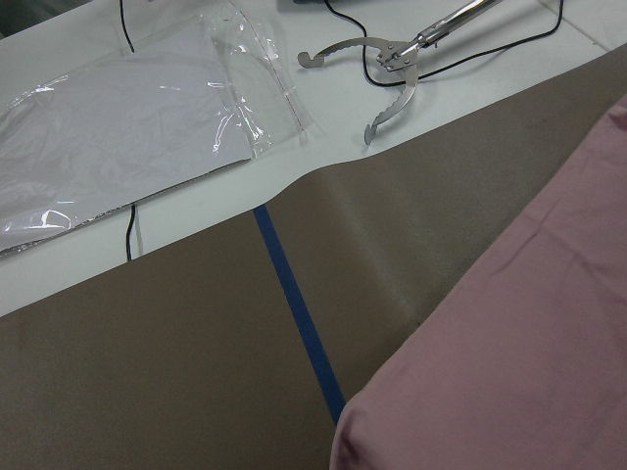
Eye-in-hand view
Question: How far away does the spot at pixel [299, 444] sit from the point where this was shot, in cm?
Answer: 24.6 centimetres

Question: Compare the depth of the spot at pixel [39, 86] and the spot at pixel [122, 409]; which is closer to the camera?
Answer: The spot at pixel [122, 409]

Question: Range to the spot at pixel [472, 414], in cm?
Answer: 23.6 centimetres

